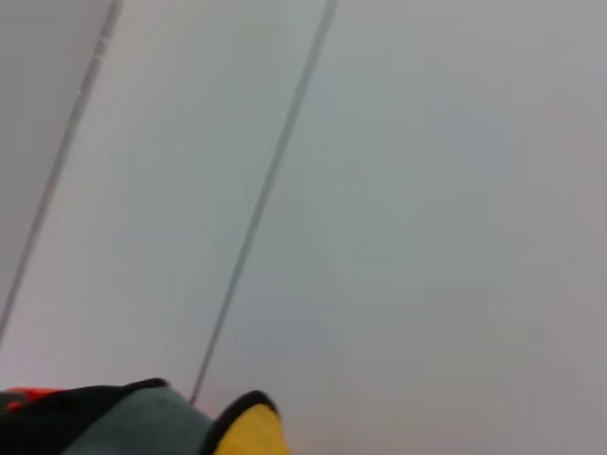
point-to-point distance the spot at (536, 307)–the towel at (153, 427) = 0.252 m.
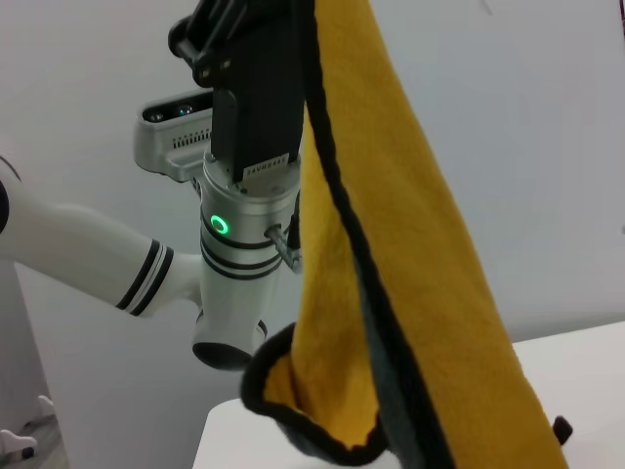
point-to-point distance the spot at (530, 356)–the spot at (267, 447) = 0.333 m.
